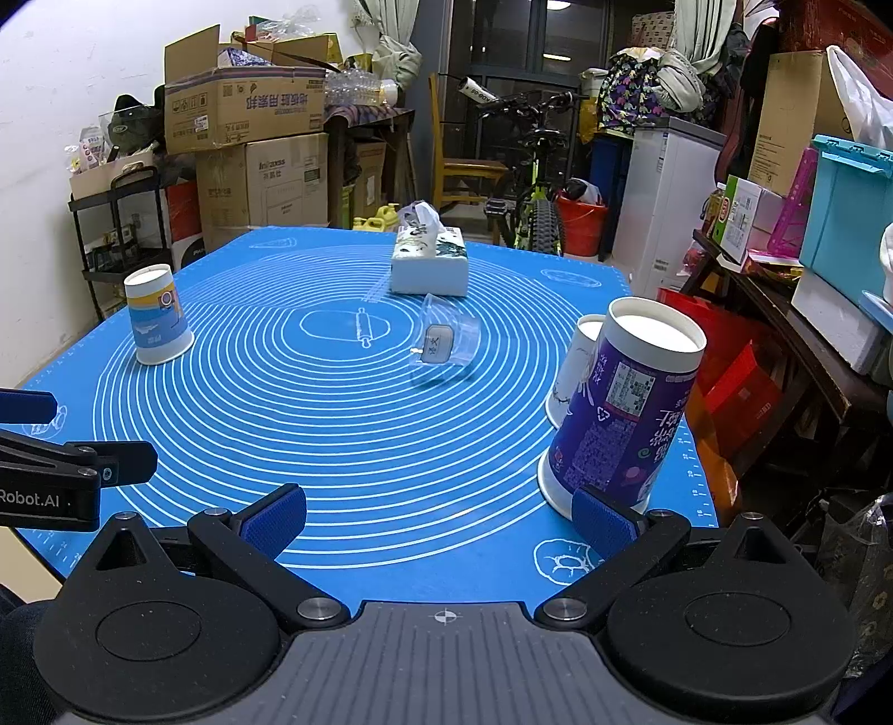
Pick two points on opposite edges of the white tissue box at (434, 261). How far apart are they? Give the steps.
Actual span ≈ 8.6 cm
Edges: (392, 260), (468, 262)
Span in pixels = sqrt((468 - 392)^2 + (262 - 260)^2) = 76 px
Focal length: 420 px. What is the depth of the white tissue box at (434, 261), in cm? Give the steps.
Distance from the camera = focal length * actual span / span in pixels = 420 * 8.6 / 76 = 47.5 cm
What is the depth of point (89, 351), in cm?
35.2
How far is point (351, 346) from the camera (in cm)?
38.3
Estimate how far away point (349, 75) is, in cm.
110.0
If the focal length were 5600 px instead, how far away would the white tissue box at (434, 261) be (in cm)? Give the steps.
Distance from the camera = focal length * actual span / span in pixels = 5600 * 8.6 / 76 = 633.7 cm
